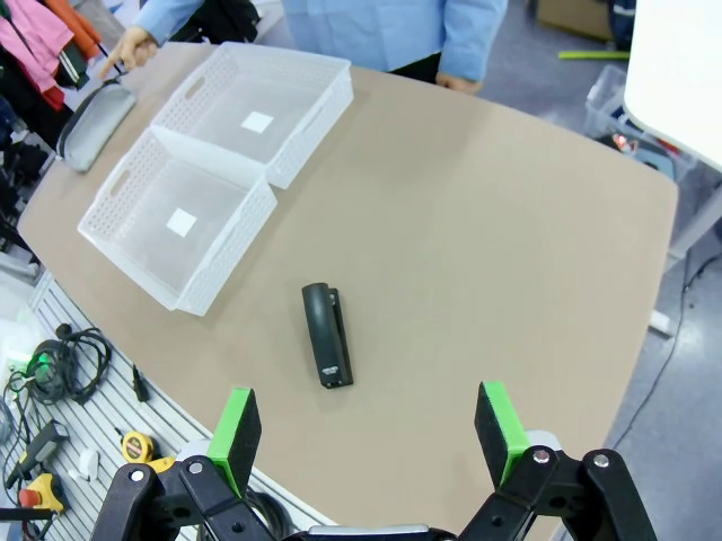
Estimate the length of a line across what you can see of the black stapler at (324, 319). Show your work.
Actual span ≈ 11.7 cm
Opposite edges: (318, 283), (336, 386)
Apparent span = √((336 − 318)² + (386 − 283)²) = 105 px
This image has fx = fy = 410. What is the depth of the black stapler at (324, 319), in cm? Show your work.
Depth = focal length × actual span ÷ apparent span = 410 × 11.7 ÷ 105 = 45.7 cm
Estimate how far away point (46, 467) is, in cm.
64.0
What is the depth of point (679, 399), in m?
1.079
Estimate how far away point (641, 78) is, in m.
0.532
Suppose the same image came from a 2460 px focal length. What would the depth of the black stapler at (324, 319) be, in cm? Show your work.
Depth = focal length × actual span ÷ apparent span = 2460 × 11.7 ÷ 105 = 274.1 cm
